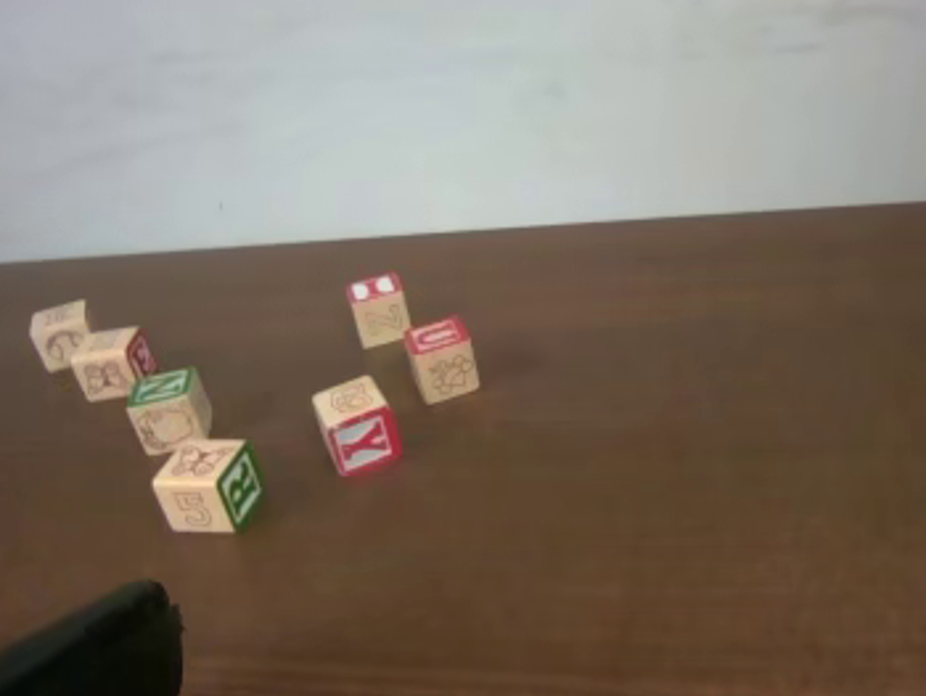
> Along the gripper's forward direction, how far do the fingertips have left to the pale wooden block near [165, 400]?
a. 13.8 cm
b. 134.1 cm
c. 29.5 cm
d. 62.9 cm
c.
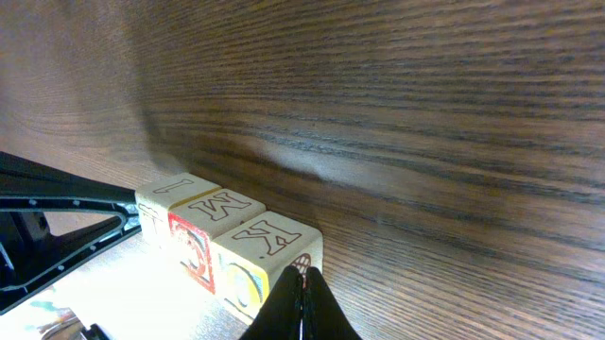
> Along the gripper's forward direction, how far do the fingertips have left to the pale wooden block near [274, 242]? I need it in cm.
1.7 cm
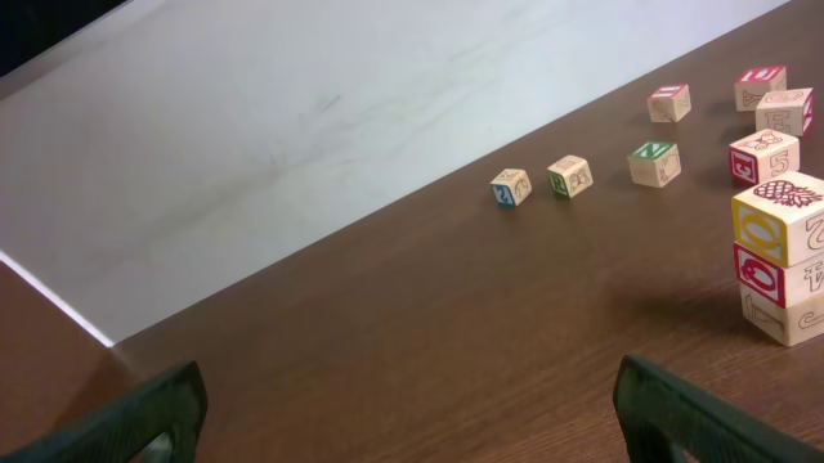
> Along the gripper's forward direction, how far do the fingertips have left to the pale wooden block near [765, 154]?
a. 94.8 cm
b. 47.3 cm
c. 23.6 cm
c.
